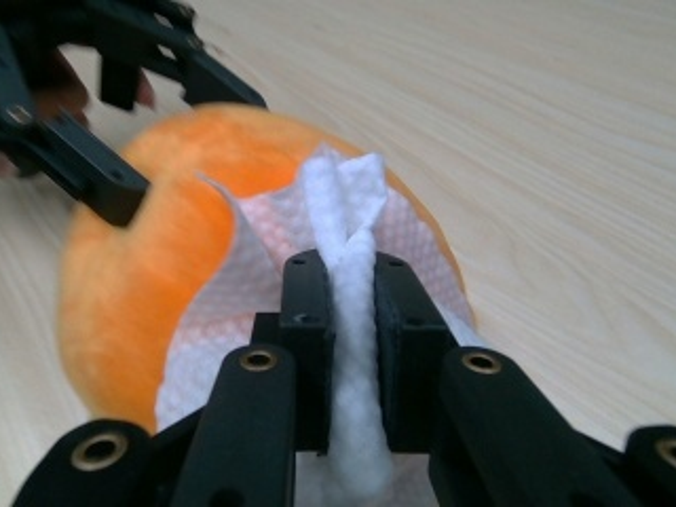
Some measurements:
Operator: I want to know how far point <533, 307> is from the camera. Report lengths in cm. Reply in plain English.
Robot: The depth of point <533, 307> is 20.7 cm.
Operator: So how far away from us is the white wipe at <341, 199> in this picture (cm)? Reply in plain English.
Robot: The estimated depth of the white wipe at <341, 199> from the camera is 12.8 cm.
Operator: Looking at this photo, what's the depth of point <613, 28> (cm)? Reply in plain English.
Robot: From the lens, point <613, 28> is about 36.4 cm away.
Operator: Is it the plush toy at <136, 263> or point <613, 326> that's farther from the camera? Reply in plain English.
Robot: Ranking the plush toy at <136, 263> and point <613, 326> by depth, the farther comes out as point <613, 326>.
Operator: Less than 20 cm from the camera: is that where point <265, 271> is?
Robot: Yes.
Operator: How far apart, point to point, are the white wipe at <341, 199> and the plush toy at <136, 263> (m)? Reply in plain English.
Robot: Measured in 3D, the distance from the white wipe at <341, 199> to the plush toy at <136, 263> is 0.061 m.
